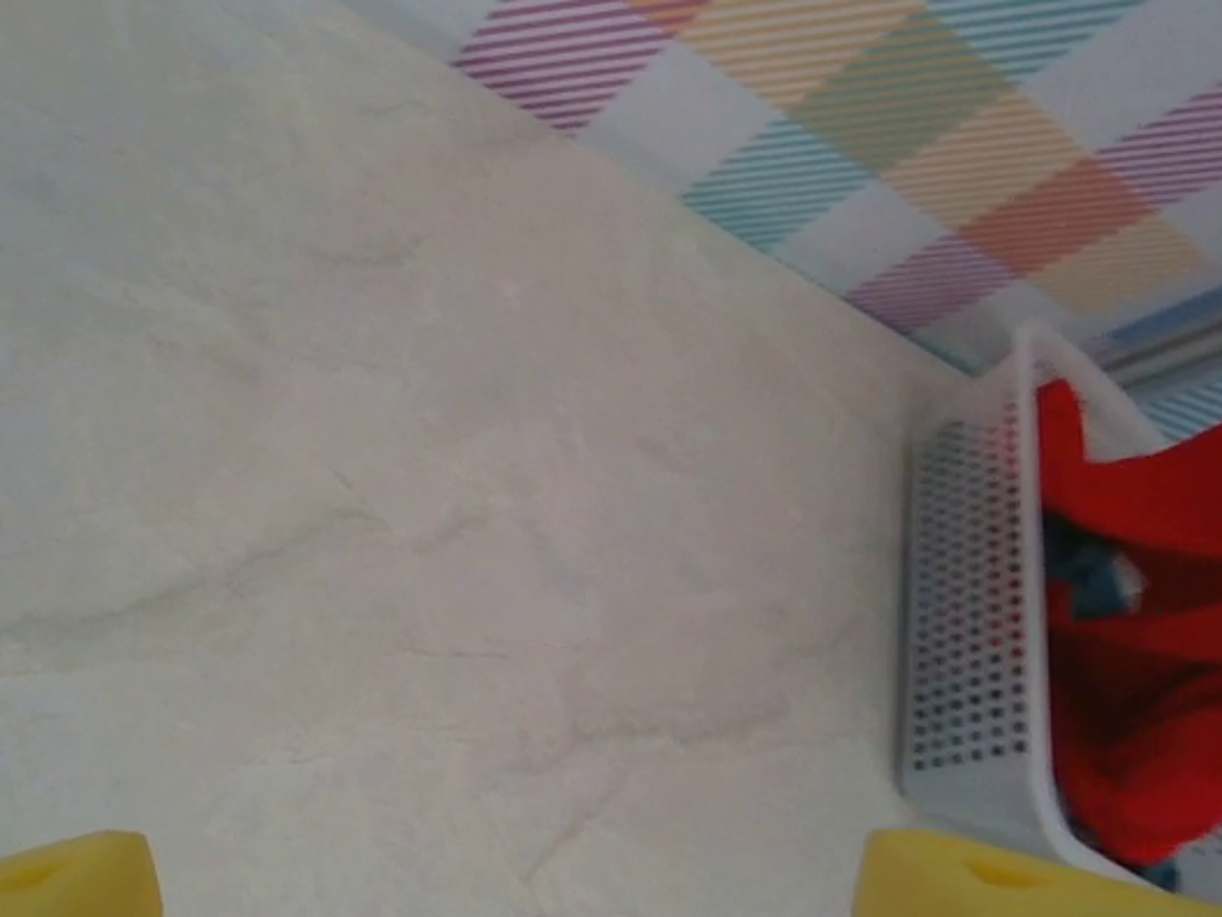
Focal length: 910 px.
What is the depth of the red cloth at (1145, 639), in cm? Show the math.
Actual size ≈ 22.8 cm
Edge pixels: (1145, 457), (1145, 862)
Apparent size = 862 - 457 = 405 px
Depth = focal length · actual size / apparent size = 910 · 22.8 / 405 = 51.2 cm
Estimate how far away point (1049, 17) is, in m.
0.458
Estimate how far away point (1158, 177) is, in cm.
55.9
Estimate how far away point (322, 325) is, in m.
0.396
